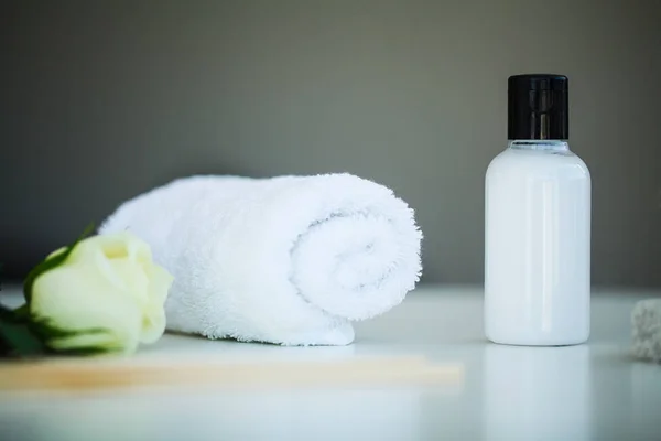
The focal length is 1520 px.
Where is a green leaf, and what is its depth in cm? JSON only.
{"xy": [51, 264], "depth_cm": 55.6}
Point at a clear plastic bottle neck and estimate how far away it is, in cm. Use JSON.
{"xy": [540, 144], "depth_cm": 63.2}
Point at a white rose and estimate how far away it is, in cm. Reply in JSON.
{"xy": [104, 296], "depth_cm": 55.2}
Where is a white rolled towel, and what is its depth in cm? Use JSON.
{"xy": [278, 254], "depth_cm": 59.9}
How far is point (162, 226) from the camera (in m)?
0.684
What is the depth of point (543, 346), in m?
0.628
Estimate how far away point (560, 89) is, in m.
0.625
